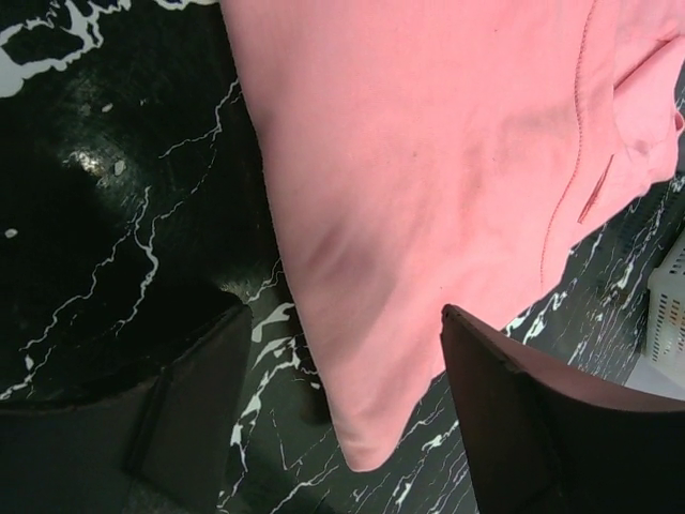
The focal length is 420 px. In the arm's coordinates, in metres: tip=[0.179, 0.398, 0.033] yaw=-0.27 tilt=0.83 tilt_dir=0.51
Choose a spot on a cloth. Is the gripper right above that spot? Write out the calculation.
Cloth: pixel (447, 141)
Going straight down, the gripper lands at: (327, 308)
Gap right in the picture ≈ 0.069 m
Gap up in the picture ≈ 0.058 m
Picture right, in the arm's axes = (cos(yaw), sin(yaw)) = (cos(-0.27), sin(-0.27)) = (0.964, -0.267)
Picture up, in the arm's axes = (-sin(yaw), cos(yaw)) = (0.267, 0.964)
Move = gap right × picture right + gap up × picture up = 0.069 × (0.964, -0.267) + 0.058 × (0.267, 0.964) = (0.082, 0.037) m
Target = tip + move = (0.179, 0.398) + (0.082, 0.037) = (0.261, 0.435) m
Length of the move = √(0.082² + 0.037²) = 0.090 m
Lined up (within 0.02 m)? 0.090 ≥ 0.02, so no
